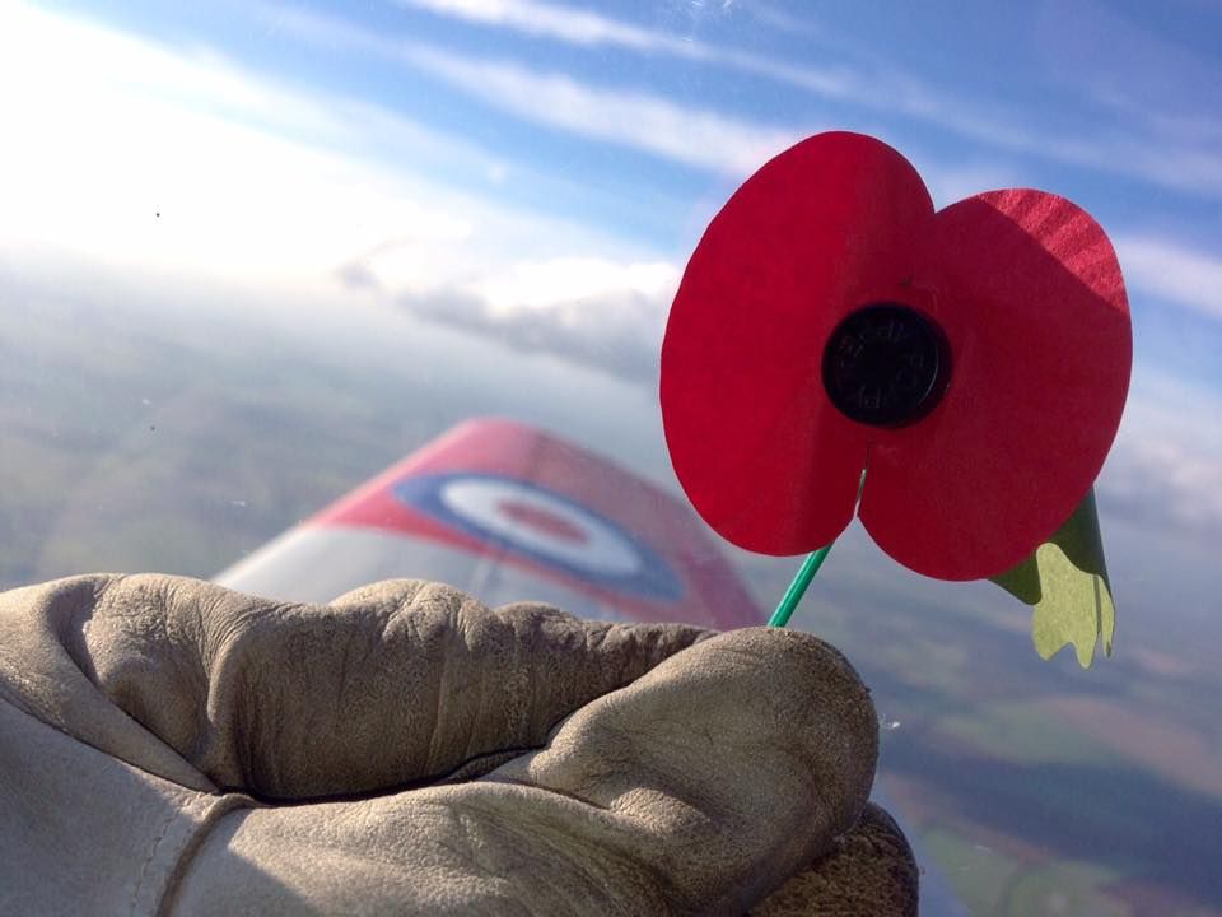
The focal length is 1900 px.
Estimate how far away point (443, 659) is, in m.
0.225
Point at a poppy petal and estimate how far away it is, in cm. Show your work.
Position in the image: (780, 339)
Edge pixels: (731, 538), (838, 133)
Apparent size = √((838 − 731)² + (538 − 133)²) = 419 px
Actual size ≈ 4.8 cm
Depth = focal length × actual size / apparent size = 1900 × 4.8 / 419 = 21.8 cm
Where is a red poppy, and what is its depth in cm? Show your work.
Position in the image: (891, 362)
Edge pixels: (662, 347), (1128, 381)
Apparent size = √((1128 − 662)² + (381 − 347)²) = 467 px
Actual size ≈ 5.3 cm
Depth = focal length × actual size / apparent size = 1900 × 5.3 / 467 = 21.6 cm
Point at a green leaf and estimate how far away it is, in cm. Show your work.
Position in the image: (1067, 589)
Edge pixels: (1078, 664), (1090, 490)
Apparent size = √((1090 − 1078)² + (664 − 490)²) = 174 px
Actual size ≈ 2.1 cm
Depth = focal length × actual size / apparent size = 1900 × 2.1 / 174 = 22.9 cm
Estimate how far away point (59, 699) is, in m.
0.216
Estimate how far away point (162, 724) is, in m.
0.221
